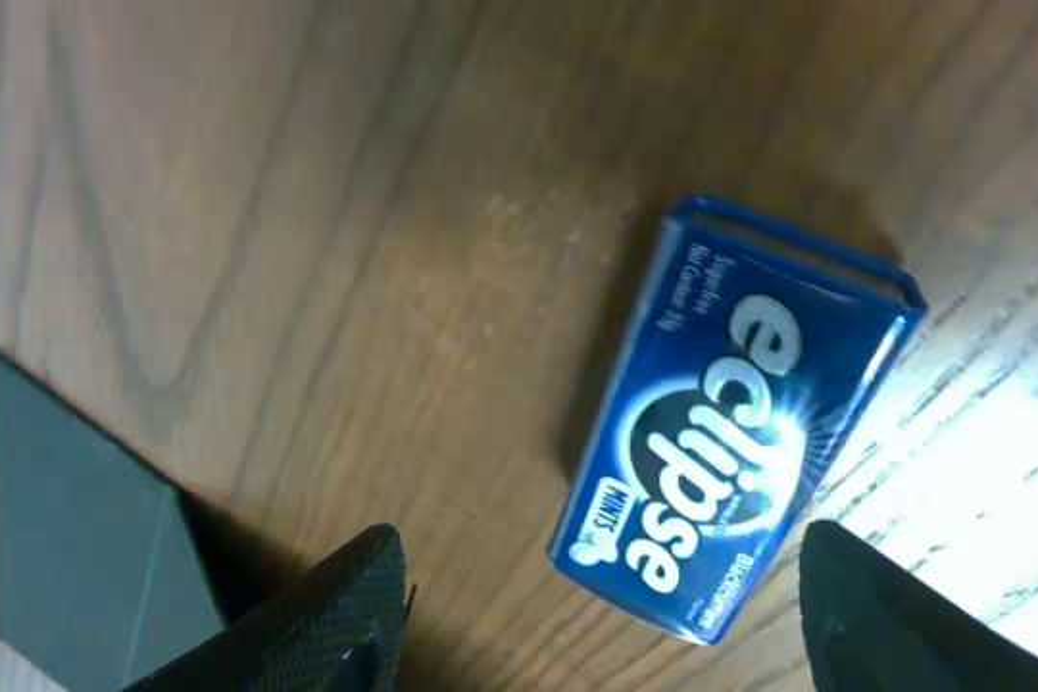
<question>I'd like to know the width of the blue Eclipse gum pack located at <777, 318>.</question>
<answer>roughly 37 mm</answer>
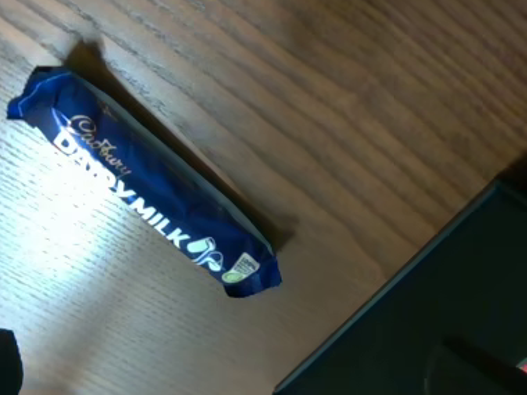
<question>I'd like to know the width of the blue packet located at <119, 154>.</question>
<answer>roughly 31 mm</answer>
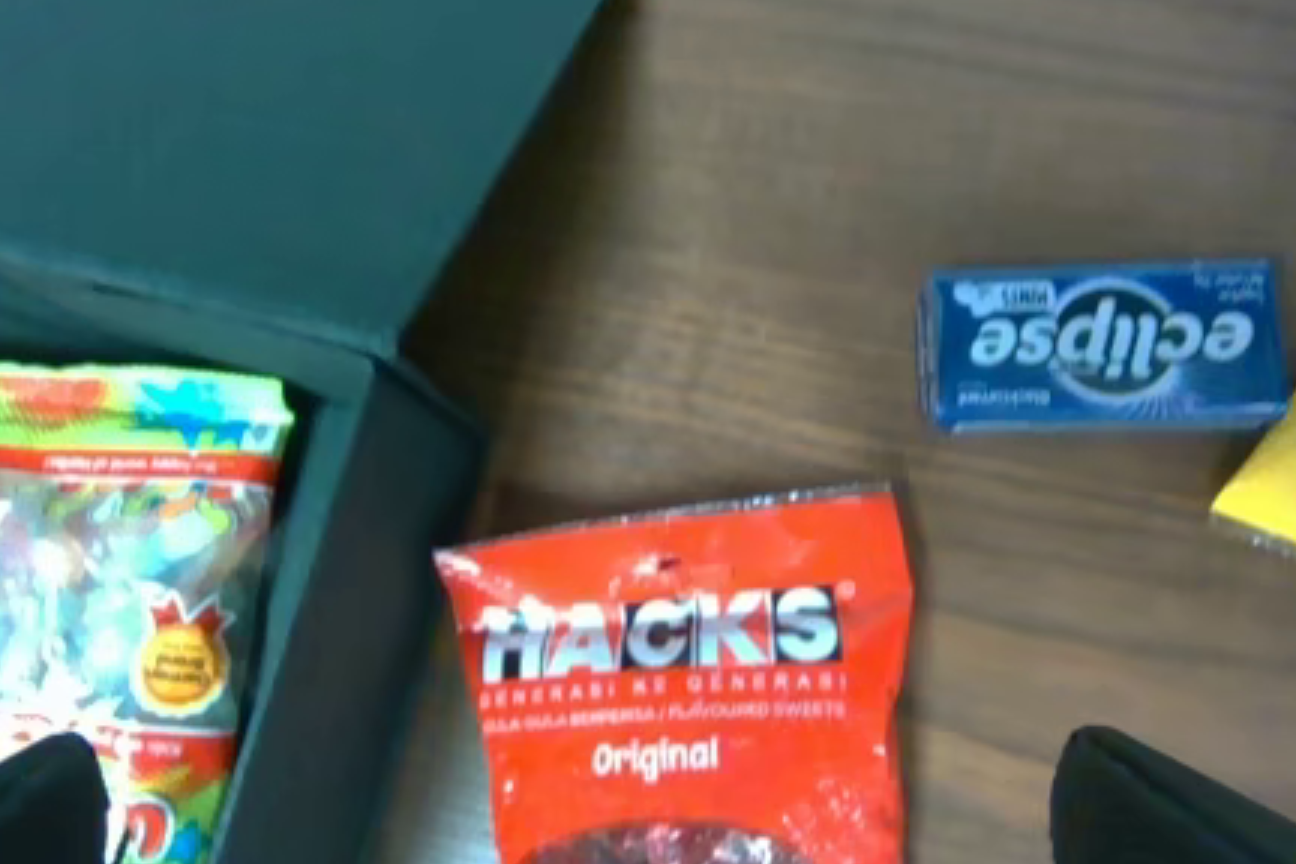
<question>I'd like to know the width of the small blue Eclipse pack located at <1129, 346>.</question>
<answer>roughly 39 mm</answer>
